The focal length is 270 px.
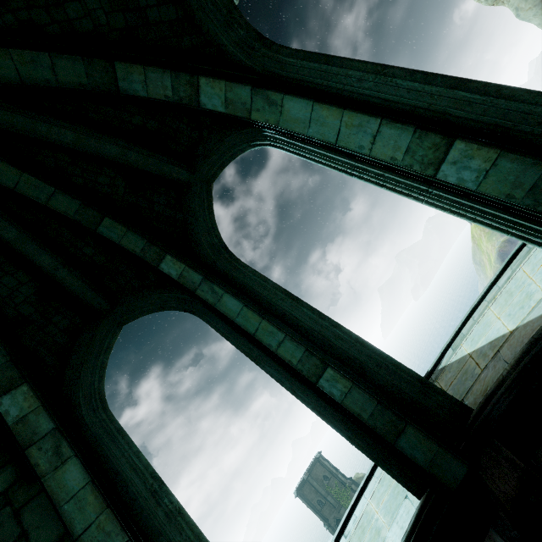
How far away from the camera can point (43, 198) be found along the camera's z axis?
4637 mm

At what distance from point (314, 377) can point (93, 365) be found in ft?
13.2

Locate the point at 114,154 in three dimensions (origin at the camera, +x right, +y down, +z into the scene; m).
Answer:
(-2.88, -2.15, 5.00)

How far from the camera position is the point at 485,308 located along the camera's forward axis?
584 cm

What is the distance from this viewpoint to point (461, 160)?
2.76 m

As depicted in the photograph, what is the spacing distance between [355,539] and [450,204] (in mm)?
6172

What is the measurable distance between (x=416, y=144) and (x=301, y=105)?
59.4 inches

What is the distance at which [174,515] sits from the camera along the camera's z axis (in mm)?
3719

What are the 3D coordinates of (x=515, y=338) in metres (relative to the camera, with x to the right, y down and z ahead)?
(3.46, 0.95, 3.84)

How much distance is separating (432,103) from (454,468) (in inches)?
164

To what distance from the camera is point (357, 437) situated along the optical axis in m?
3.91

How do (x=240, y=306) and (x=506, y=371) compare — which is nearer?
(x=506, y=371)

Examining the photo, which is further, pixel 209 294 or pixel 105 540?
pixel 209 294

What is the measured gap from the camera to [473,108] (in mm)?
2684

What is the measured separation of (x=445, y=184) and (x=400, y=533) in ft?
15.0

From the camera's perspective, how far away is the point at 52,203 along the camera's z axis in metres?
4.71

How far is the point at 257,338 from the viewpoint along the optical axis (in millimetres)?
4477

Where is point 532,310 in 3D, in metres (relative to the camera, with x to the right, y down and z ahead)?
(3.71, 0.56, 3.85)

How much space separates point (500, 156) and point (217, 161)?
4.25m

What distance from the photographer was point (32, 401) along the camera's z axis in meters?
4.05

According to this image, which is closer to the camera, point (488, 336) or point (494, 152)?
point (494, 152)

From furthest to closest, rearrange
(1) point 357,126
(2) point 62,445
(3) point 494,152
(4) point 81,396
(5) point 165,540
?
1. (4) point 81,396
2. (2) point 62,445
3. (5) point 165,540
4. (1) point 357,126
5. (3) point 494,152

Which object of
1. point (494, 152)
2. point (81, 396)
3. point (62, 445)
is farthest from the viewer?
point (81, 396)
